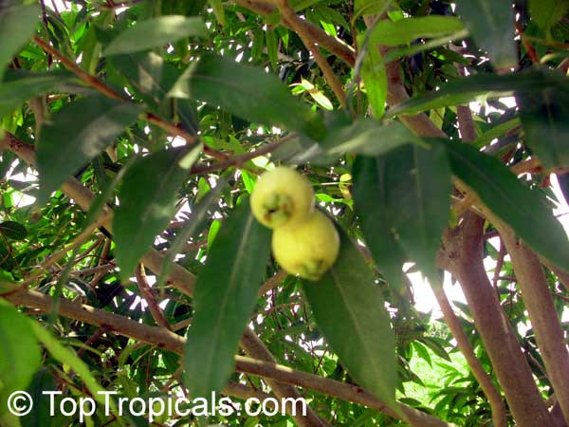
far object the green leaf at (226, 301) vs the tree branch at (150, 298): the tree branch
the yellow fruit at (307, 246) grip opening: 3.8 cm
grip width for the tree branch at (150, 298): 1.1 cm
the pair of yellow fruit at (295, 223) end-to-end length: 6.6 cm
